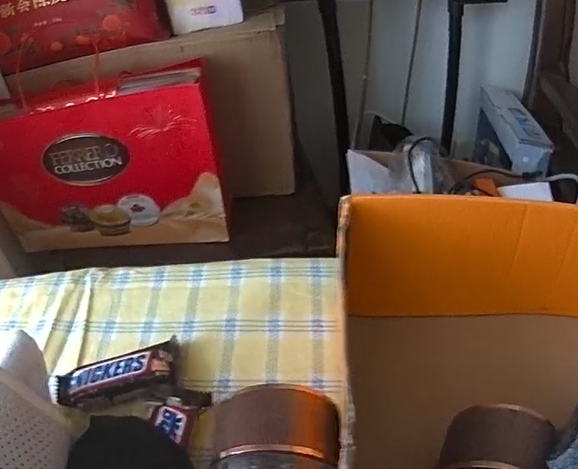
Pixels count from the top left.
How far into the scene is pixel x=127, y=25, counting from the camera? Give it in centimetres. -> 51.4 centimetres.
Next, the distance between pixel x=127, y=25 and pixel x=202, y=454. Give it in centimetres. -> Somewhere around 49.7 centimetres.
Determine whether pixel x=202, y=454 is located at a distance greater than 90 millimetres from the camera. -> yes
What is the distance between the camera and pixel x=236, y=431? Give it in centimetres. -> About 19.2 centimetres from the camera.
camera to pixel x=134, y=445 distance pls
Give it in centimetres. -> Maybe 21.7 centimetres.
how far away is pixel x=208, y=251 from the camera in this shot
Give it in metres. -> The depth is 0.627 metres.
